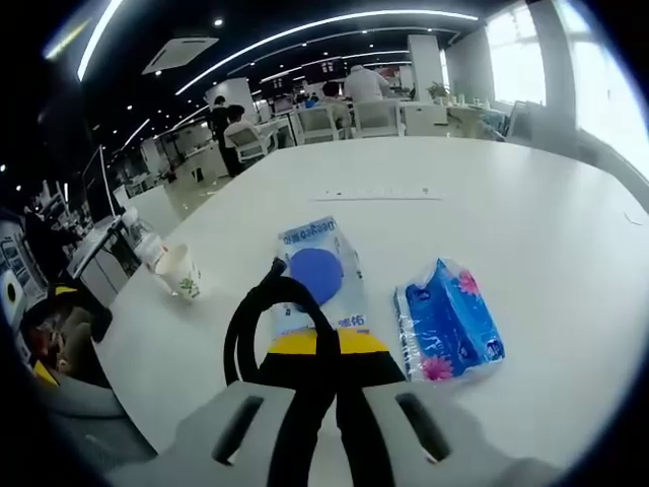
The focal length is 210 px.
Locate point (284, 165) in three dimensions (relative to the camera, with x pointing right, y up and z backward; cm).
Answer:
(-16.9, 28.2, -78.3)

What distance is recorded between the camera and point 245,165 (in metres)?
3.168

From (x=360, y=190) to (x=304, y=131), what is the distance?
2.336 metres

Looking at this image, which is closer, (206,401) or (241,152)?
(206,401)

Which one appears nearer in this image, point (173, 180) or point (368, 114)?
point (368, 114)

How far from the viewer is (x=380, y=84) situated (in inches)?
77.05

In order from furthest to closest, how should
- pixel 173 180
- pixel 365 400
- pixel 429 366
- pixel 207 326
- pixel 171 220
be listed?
pixel 173 180 → pixel 171 220 → pixel 207 326 → pixel 429 366 → pixel 365 400

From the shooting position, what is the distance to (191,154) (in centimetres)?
389.9

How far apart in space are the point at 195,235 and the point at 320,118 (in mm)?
2286

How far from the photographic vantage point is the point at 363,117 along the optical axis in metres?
1.940

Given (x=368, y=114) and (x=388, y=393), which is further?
(x=368, y=114)

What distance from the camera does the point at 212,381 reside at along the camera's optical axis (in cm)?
18.7

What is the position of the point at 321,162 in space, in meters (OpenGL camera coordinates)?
(-0.022, 0.266, -0.715)

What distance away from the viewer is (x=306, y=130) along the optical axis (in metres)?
2.425

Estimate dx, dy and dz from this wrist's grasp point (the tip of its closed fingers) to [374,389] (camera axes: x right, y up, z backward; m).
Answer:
(0.005, 0.003, 0.068)

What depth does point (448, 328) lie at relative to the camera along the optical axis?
17.5 cm

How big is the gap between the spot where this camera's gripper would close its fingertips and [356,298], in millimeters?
117

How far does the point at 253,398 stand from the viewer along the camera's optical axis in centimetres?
5.0

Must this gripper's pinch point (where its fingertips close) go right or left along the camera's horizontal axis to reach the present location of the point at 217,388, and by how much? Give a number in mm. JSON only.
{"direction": "left", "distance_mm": 141}

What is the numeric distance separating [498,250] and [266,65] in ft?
18.533

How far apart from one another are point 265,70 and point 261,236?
544.8cm

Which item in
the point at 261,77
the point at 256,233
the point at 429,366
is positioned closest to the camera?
the point at 429,366

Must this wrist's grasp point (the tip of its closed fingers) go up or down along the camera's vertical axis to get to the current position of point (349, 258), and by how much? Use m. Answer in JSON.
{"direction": "up", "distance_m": 0.029}

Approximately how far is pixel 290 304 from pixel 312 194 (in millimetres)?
324

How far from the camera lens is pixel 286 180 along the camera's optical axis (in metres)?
0.647

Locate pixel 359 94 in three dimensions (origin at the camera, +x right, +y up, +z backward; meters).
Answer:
(0.353, 1.638, -2.023)

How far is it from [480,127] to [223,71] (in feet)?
17.447
